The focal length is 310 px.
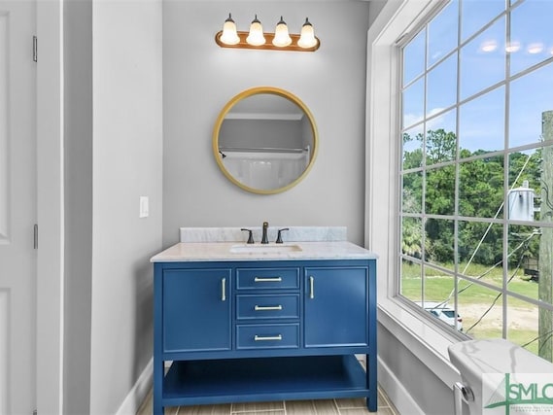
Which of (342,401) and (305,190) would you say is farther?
(305,190)

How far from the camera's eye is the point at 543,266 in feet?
3.56

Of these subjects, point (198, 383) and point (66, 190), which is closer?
point (66, 190)

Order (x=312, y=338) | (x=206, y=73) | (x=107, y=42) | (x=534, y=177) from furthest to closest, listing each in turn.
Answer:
(x=206, y=73), (x=312, y=338), (x=107, y=42), (x=534, y=177)

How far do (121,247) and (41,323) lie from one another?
0.44 meters

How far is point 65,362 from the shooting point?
1218 mm

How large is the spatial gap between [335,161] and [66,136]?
1636mm

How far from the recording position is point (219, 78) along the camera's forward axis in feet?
7.12

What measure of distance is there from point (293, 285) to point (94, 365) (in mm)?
945

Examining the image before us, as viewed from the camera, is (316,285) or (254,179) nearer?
(316,285)

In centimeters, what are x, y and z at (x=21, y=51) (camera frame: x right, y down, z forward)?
(-98, -60, 118)

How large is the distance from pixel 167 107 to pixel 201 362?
1696 millimetres

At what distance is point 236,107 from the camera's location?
2183mm

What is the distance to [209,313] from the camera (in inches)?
62.9

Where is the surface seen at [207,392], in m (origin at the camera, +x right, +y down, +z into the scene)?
(-0.36, 0.97, 1.64)

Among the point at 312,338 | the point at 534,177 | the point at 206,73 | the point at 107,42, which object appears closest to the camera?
the point at 534,177

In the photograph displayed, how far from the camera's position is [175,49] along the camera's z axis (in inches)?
84.5

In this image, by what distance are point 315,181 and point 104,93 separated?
141cm

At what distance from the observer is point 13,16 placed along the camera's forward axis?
3.85ft

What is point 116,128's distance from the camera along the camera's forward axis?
1.44m

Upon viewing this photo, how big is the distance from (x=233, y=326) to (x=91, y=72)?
1.31 metres

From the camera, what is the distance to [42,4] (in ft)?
3.83

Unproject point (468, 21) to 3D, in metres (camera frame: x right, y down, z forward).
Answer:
(0.88, -0.85, 1.44)
